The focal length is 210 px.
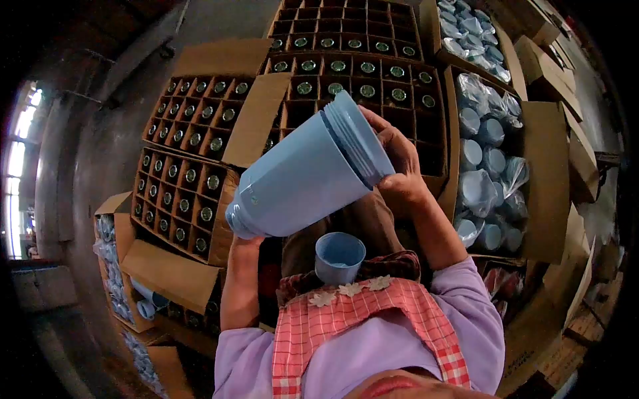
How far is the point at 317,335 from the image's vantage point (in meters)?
0.22

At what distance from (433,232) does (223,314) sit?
0.41m

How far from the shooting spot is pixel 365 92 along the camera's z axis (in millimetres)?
624

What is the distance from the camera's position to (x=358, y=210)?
1.343ft

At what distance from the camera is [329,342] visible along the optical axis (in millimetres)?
208

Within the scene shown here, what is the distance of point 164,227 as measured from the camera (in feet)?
2.30

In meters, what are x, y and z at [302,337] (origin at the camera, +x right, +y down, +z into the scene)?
(-0.018, 0.178, 0.227)

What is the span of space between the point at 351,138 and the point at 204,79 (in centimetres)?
85.3

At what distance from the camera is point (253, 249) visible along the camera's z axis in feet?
1.20

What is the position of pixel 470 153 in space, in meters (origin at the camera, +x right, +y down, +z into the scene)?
(0.506, -0.157, 0.527)

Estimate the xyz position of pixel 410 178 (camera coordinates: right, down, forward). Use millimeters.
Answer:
(120, -29, 244)

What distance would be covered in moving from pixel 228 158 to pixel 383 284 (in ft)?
1.99

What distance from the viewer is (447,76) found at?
54.5 centimetres

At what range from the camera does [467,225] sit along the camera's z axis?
52.2 cm

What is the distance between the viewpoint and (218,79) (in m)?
0.69
